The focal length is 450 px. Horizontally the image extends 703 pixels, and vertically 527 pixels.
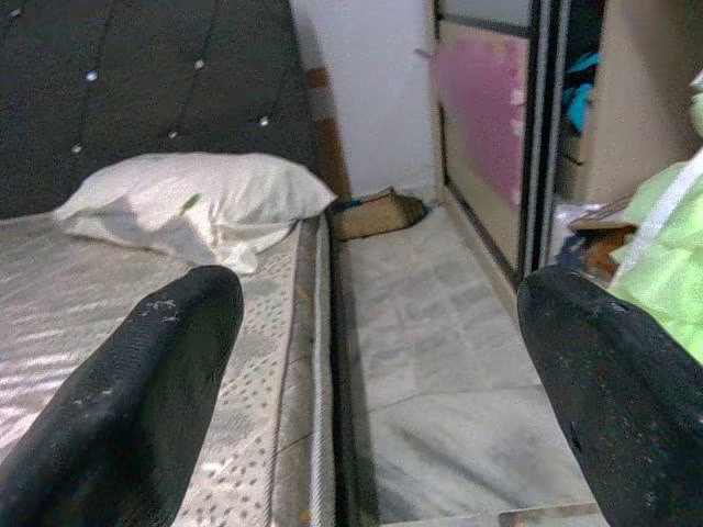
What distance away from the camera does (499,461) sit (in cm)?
87.5

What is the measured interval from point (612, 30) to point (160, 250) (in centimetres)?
100.5

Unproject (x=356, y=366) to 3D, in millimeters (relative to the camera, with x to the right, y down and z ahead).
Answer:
(2, 266, 1146)

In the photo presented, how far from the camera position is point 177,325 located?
0.071 m

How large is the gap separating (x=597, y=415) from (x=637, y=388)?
0.040ft

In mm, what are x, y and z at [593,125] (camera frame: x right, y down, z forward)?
(493, -283, 925)

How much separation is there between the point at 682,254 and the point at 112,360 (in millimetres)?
764

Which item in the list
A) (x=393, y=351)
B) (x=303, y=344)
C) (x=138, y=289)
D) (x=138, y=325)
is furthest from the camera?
(x=393, y=351)

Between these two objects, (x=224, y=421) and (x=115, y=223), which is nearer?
(x=224, y=421)

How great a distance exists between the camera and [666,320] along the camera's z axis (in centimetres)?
65.9

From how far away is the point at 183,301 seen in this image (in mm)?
77

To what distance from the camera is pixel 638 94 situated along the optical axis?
868 millimetres

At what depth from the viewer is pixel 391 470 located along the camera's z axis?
89.8 cm

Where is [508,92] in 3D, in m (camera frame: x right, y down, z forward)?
(0.340, -0.378, 0.996)

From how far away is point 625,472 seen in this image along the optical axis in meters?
0.067

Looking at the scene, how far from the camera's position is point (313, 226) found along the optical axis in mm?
1069

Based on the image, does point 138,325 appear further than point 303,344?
No

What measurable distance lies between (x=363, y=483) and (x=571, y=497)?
38.3cm

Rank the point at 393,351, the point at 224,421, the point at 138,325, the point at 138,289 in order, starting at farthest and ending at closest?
the point at 393,351, the point at 138,289, the point at 224,421, the point at 138,325

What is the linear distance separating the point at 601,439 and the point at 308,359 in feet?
2.157

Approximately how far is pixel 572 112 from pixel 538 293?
1013mm

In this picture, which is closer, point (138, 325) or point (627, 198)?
point (138, 325)

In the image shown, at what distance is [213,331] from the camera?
8.4 cm
